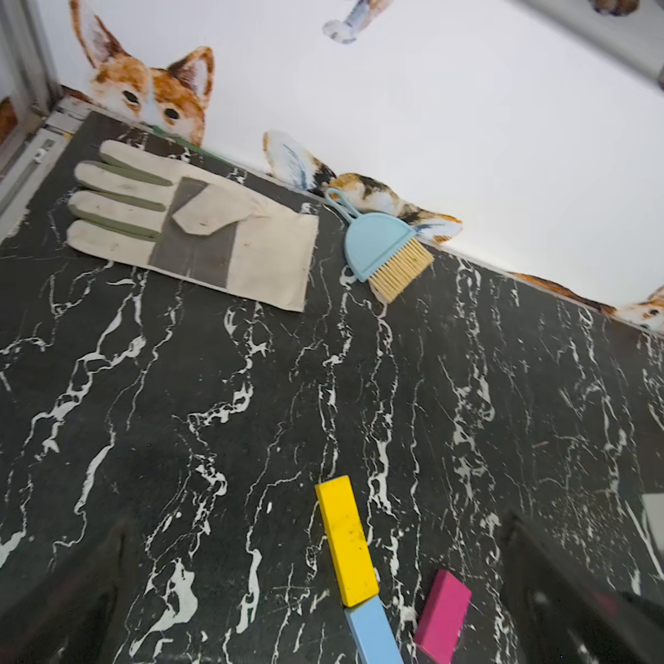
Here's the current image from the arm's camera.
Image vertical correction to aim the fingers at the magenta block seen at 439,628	down
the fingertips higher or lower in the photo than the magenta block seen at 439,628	higher
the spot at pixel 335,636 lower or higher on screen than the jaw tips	lower
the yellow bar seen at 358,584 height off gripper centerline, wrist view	233 millimetres down
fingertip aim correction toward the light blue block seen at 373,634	41 millimetres to the right, 255 millimetres down
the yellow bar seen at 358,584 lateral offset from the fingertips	30 millimetres to the right
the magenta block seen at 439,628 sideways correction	100 millimetres to the right
